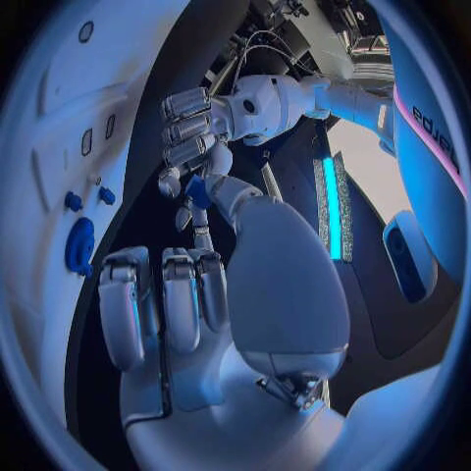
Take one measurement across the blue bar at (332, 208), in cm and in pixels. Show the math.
Real size ≈ 34.7 cm
Edge pixels: (329, 158), (337, 259)
Apparent size = sqrt((337 - 329)^2 + (259 - 158)^2) = 101 px
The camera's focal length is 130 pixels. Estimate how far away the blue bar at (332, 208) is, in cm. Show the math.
Distance from the camera = focal length * real size / apparent size = 130 * 34.7 / 101 = 44.7 cm
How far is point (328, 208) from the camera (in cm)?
45.2
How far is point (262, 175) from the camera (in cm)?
274.4
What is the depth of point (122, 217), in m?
0.29
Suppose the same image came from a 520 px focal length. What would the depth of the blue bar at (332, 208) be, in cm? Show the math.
Distance from the camera = focal length * real size / apparent size = 520 * 34.7 / 101 = 178.7 cm
